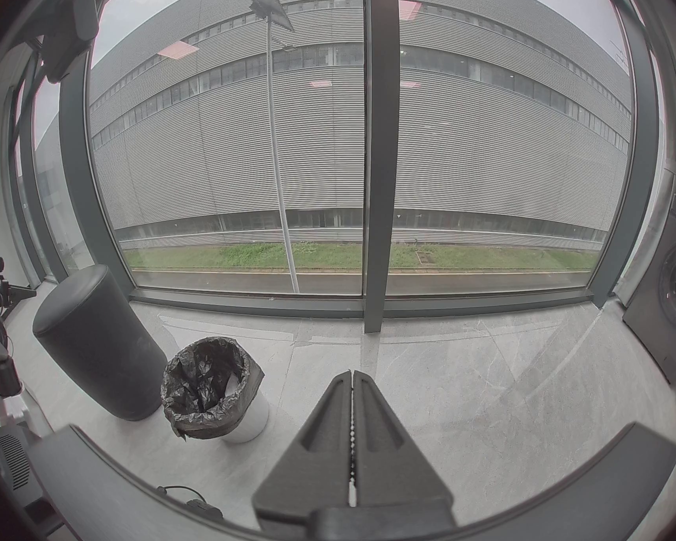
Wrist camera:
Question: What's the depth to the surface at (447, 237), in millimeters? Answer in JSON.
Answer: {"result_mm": 686}

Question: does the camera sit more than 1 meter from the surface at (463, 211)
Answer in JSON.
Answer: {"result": false}

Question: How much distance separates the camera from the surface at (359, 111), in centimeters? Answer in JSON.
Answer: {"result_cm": 49.1}

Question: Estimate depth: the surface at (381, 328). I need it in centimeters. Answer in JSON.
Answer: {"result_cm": 74.6}

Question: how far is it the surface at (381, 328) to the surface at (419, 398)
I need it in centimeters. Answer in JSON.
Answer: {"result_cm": 29.0}

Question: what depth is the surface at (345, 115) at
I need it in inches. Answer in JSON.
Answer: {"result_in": 19.7}

